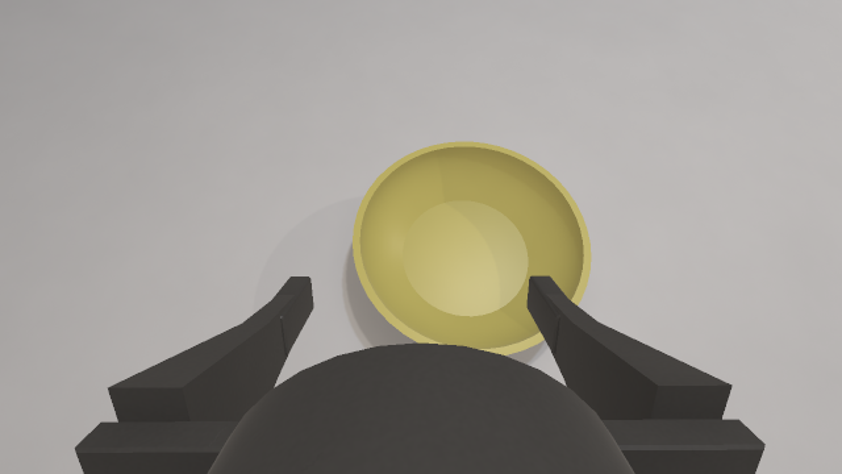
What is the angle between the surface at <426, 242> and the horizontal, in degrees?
0 deg
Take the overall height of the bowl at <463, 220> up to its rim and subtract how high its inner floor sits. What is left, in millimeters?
32 mm
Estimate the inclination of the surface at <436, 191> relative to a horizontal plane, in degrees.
37 deg
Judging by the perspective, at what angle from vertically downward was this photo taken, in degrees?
26 deg
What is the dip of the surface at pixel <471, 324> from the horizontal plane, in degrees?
36 deg
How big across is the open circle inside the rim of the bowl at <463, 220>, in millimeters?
144 mm
